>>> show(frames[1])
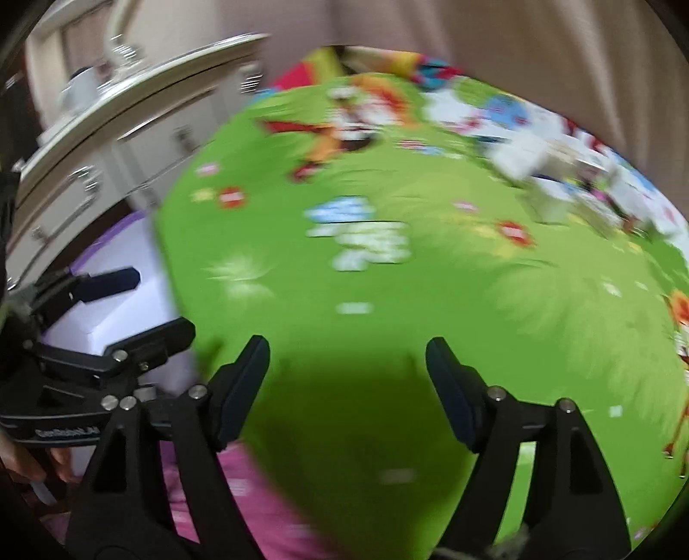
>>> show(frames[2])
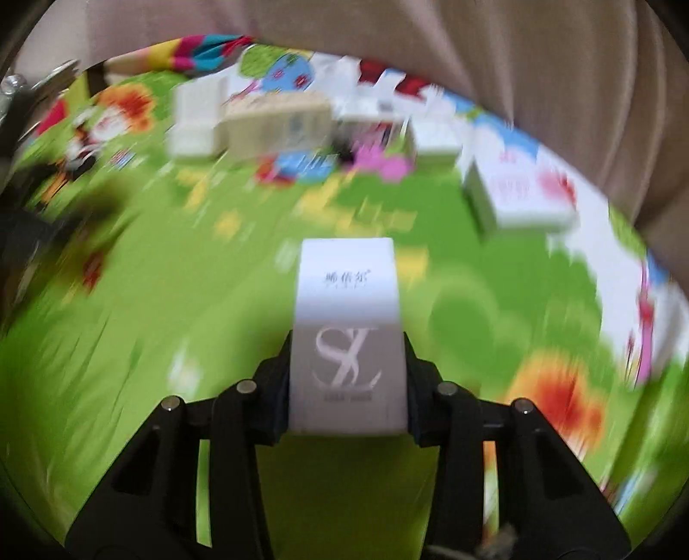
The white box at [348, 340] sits 0.097 meters from the camera.
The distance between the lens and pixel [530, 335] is 0.145 meters.
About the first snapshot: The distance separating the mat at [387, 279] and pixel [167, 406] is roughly 0.161 meters.
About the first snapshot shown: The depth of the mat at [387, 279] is 0.193 meters.
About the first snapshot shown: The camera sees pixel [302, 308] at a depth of 0.182 meters.
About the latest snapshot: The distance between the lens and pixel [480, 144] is 0.228 meters.
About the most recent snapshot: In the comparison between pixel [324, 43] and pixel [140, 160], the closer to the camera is pixel [140, 160].
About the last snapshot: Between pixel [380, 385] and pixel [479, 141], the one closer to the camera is pixel [380, 385].
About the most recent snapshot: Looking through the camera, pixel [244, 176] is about 0.208 meters away.
